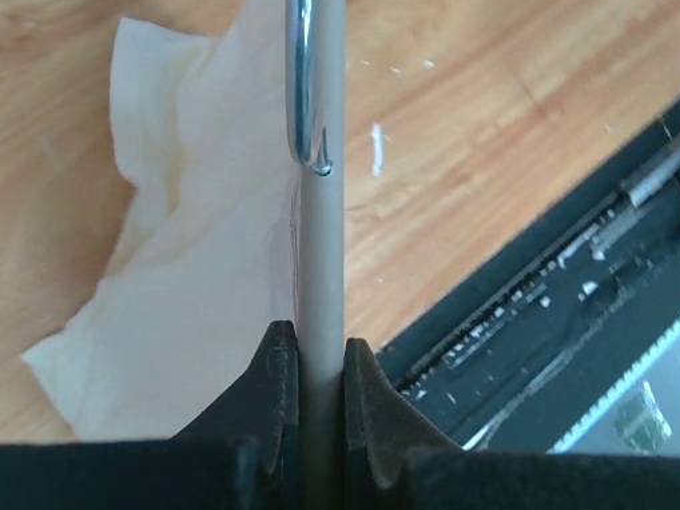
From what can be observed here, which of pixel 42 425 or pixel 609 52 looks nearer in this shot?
pixel 42 425

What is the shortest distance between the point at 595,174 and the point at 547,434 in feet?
0.68

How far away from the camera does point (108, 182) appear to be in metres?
0.32

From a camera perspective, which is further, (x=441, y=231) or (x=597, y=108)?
(x=597, y=108)

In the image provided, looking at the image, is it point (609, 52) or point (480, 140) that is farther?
point (609, 52)

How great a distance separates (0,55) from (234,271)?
16.9 centimetres

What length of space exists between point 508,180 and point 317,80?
313 millimetres

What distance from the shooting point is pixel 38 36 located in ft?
1.00

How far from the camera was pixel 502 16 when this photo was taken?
0.42 meters

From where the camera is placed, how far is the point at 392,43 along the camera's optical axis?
1.261ft

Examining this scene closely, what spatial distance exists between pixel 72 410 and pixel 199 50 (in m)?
0.22

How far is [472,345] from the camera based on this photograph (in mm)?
413

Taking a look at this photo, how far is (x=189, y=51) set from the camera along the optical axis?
334mm

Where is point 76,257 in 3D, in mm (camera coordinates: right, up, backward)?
(-145, -1, -315)

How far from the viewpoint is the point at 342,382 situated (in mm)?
112

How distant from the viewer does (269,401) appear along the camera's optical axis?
94 millimetres

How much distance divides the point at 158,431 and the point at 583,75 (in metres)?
0.40

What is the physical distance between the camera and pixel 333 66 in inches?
5.35

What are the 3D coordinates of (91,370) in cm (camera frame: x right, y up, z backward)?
(-13.9, -6.5, -31.8)

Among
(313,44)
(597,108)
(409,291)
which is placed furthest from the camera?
(597,108)

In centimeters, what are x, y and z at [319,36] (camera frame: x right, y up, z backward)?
(-0.5, 5.2, -13.8)

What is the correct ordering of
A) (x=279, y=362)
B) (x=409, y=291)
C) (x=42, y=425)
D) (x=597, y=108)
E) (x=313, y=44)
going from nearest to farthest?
(x=279, y=362)
(x=313, y=44)
(x=42, y=425)
(x=409, y=291)
(x=597, y=108)

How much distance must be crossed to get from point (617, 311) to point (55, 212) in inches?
16.10
